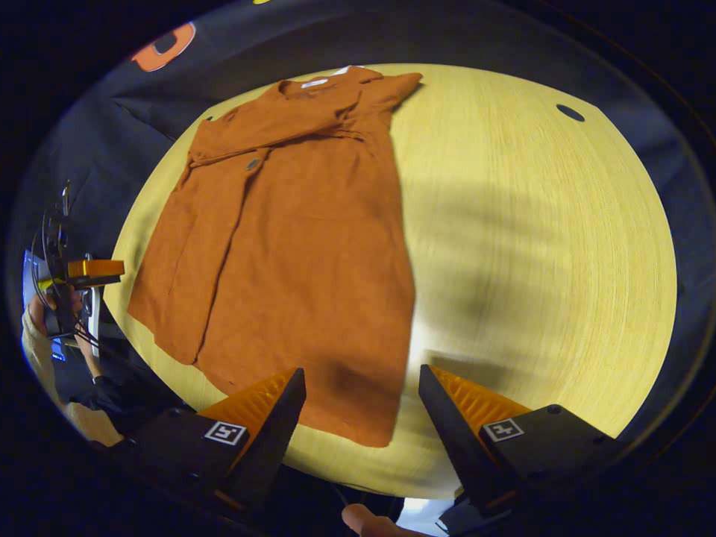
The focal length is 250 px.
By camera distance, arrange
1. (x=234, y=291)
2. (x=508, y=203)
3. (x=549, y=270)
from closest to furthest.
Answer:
(x=549, y=270) < (x=508, y=203) < (x=234, y=291)

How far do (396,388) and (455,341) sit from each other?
0.203 ft

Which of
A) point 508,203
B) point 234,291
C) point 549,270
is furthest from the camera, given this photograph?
point 234,291

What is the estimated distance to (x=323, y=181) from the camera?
0.771ft

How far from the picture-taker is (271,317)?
20.7 cm

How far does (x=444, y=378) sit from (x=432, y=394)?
0.044ft

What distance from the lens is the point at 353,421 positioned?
0.158 m

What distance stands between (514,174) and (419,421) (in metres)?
0.275

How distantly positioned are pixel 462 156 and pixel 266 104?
1.324 ft

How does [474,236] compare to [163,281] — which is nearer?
[474,236]

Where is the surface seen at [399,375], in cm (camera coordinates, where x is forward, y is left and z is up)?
(16.5, -3.2, -9.3)

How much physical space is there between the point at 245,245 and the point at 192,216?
0.484 ft

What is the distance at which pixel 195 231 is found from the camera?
0.276 metres

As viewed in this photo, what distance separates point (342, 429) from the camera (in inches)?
6.18

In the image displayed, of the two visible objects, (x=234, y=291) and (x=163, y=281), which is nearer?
(x=234, y=291)

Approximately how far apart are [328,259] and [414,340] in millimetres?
105

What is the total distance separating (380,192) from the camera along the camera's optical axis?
0.212m

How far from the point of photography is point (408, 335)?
0.175 metres

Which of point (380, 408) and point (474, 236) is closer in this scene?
point (380, 408)

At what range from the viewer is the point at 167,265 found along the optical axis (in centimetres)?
28.0

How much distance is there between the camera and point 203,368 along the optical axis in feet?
0.689

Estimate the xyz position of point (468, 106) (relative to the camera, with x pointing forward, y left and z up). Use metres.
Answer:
(0.235, -0.152, 0.260)

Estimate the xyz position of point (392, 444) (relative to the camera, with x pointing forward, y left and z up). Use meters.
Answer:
(0.149, -0.028, -0.167)
